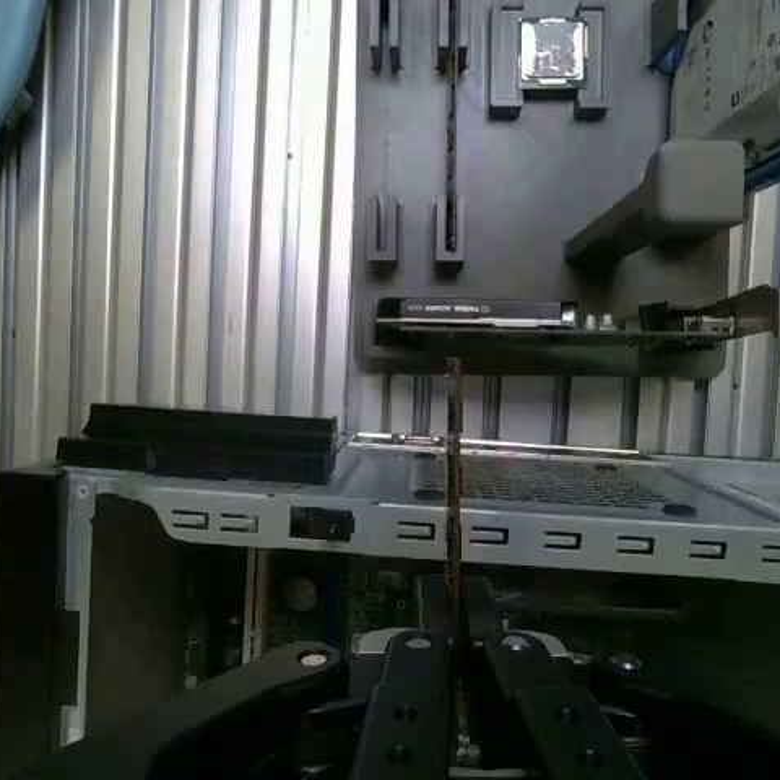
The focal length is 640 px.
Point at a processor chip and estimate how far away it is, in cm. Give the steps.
Pixel: (551, 39)
Edge pixels: (520, 53), (585, 53)
Size in the image = 585 - 520 = 65 px
Physical size ≈ 3.4 cm
Distance from the camera = focal length * physical size / size in the image = 640 * 3.4 / 65 = 33.5 cm
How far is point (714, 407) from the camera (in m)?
0.359
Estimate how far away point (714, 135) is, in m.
0.293
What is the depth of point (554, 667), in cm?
10.7
